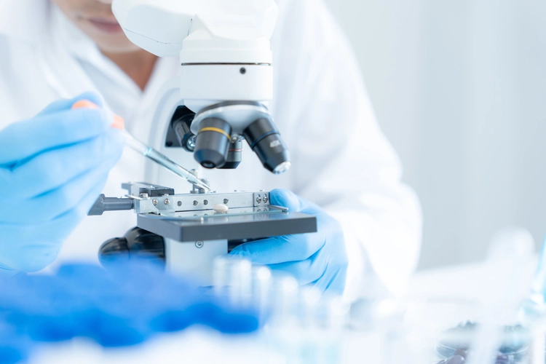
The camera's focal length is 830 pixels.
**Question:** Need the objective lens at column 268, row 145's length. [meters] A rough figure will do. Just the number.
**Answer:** 0.04

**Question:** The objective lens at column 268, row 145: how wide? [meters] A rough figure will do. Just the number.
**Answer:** 0.02

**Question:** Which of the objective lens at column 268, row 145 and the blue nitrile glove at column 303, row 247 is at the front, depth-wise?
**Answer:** objective lens

